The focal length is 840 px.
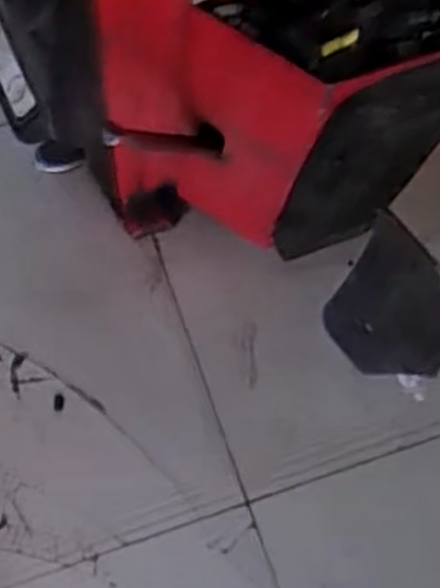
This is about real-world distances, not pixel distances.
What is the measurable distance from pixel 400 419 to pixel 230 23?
1.957 ft

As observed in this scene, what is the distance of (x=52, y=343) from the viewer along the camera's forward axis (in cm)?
111.9

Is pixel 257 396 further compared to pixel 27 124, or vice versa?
pixel 257 396

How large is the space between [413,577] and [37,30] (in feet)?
2.512

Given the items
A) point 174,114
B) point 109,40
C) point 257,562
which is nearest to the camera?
point 109,40

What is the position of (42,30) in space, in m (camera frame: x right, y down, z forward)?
(-0.175, -0.258, 0.812)

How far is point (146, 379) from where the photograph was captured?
1.123m

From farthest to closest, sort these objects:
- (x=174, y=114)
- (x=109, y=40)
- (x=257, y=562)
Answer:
(x=257, y=562) → (x=174, y=114) → (x=109, y=40)

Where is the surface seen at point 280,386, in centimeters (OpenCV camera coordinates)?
(7.9, 12.3, 112.9)

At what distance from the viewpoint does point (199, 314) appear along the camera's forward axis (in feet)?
3.750

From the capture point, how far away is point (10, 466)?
3.511 ft

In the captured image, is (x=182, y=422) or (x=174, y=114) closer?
(x=174, y=114)

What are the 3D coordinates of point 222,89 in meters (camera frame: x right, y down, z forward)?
(0.002, -0.196, 0.809)

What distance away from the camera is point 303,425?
3.653 ft

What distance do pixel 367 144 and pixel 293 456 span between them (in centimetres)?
46.2

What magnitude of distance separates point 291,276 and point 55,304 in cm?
32.5

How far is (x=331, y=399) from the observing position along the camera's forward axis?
3.671 ft

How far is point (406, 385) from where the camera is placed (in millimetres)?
1117

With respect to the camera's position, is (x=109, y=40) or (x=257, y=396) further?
(x=257, y=396)

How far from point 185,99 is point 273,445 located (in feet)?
1.538

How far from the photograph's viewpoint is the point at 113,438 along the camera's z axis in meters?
1.094

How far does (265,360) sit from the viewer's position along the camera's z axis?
3.722ft

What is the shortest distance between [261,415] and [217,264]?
0.210 meters
